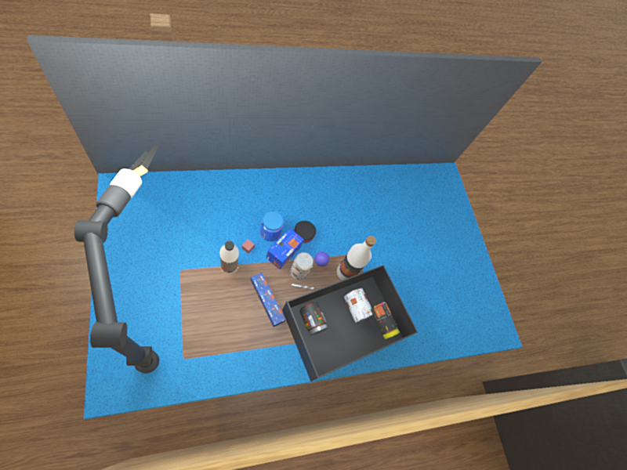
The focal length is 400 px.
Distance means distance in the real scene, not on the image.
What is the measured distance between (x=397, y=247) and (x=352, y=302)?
347 mm

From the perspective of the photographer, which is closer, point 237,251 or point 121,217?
point 237,251

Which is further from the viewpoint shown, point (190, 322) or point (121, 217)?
point (121, 217)

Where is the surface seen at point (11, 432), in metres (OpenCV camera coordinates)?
(-1.278, 0.834, 1.679)

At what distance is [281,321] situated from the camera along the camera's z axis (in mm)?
1358

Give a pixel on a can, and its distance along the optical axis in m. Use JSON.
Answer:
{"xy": [306, 230], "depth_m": 1.524}

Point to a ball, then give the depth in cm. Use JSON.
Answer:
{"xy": [321, 258], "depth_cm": 146.5}

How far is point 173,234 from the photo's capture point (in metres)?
1.453

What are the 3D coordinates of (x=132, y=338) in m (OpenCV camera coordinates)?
(-0.583, 0.333, 1.281)

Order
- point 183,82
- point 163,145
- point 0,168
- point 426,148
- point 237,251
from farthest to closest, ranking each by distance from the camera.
point 0,168 → point 426,148 → point 163,145 → point 237,251 → point 183,82

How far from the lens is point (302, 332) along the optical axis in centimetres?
138.9

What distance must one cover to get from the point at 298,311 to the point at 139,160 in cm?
71.6

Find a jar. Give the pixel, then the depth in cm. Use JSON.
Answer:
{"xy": [271, 225], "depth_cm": 142.3}

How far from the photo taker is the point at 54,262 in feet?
6.561

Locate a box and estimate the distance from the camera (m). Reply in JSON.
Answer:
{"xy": [284, 248], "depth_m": 1.425}

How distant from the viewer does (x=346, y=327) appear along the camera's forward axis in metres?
1.426

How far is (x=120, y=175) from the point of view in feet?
3.443

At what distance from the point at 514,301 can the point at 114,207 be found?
2.278m

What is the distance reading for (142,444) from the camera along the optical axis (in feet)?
5.736

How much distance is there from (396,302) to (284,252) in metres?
0.436

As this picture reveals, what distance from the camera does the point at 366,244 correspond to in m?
1.265
